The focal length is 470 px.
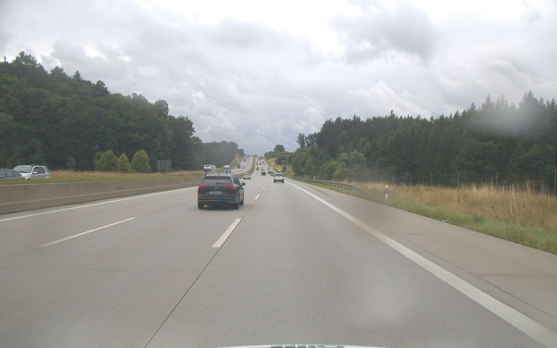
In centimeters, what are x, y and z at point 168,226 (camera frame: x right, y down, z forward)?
(-328, 150, 1347)

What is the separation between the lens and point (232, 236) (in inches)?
454

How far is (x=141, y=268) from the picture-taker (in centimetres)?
747

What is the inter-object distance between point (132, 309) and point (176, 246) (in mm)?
4387

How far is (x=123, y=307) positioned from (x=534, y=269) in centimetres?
646

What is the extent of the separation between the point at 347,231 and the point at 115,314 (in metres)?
8.32

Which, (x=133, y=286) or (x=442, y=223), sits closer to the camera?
(x=133, y=286)

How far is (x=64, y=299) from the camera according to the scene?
18.4ft

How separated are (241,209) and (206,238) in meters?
8.54

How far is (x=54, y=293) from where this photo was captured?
5.86 m

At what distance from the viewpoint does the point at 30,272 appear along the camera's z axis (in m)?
6.97

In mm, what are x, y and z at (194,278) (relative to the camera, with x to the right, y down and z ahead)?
(-1294, 1494, 6818)

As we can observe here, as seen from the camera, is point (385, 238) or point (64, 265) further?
point (385, 238)

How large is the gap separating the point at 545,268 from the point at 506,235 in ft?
13.4

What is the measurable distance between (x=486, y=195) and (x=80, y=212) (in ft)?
59.8

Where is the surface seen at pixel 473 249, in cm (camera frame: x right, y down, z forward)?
(392, 154, 964)

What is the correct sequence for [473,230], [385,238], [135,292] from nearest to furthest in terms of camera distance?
[135,292] < [385,238] < [473,230]

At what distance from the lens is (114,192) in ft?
91.5

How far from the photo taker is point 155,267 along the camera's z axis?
7517 millimetres

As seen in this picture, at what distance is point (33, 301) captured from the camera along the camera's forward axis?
18.2 feet

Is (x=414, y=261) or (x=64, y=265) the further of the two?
(x=414, y=261)

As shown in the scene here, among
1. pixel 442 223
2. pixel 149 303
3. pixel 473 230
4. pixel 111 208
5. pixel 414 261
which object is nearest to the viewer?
pixel 149 303

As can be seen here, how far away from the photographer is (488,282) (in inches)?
267
